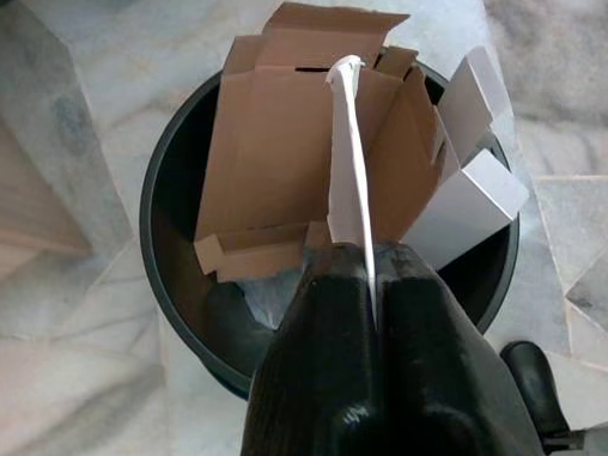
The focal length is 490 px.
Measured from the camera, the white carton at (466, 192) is 36.0cm away.
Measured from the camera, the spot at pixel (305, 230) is 52.8cm away.
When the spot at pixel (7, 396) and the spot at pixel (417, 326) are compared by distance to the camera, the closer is the spot at pixel (417, 326).
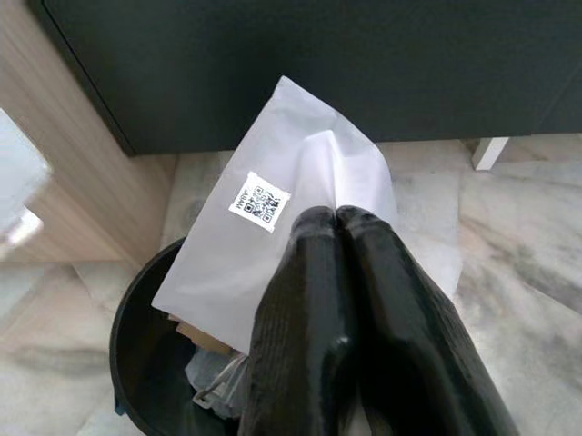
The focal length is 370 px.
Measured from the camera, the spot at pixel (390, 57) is 53.6cm away.
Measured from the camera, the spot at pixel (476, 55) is 53.4cm away.
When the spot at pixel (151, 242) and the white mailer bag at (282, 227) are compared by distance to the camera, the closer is the white mailer bag at (282, 227).
